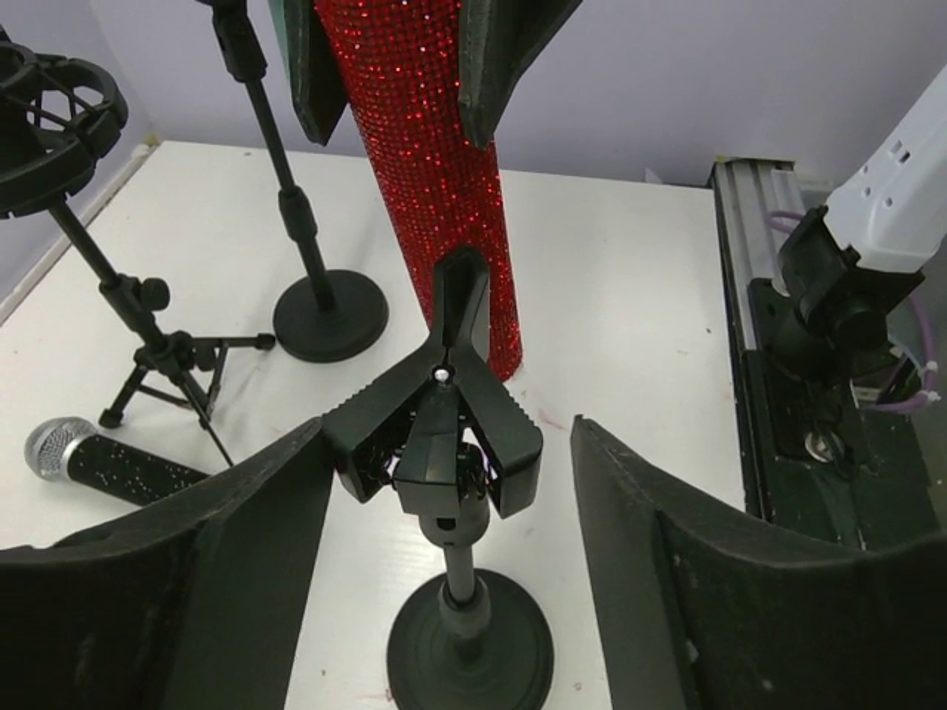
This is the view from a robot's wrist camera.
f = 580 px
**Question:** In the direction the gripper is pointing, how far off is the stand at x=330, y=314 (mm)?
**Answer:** 304mm

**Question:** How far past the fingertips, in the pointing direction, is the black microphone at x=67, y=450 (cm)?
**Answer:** 14.6cm

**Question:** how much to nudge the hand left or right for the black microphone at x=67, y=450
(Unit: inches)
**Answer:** left by 12.0in

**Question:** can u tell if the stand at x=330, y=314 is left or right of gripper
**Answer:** left

